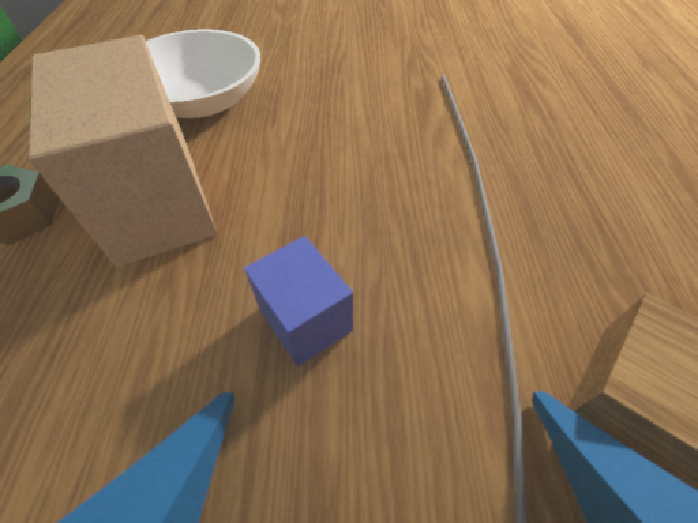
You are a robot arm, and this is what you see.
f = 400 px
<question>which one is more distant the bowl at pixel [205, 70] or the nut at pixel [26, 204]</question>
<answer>The bowl.</answer>
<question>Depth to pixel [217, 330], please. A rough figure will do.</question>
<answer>6 inches.</answer>
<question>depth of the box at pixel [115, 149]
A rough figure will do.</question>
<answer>5 inches.</answer>
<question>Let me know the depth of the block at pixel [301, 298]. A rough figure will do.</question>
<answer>5 inches.</answer>
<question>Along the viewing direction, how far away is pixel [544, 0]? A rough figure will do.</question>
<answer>13 inches.</answer>
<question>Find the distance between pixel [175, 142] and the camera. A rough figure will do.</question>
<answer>6 inches.</answer>
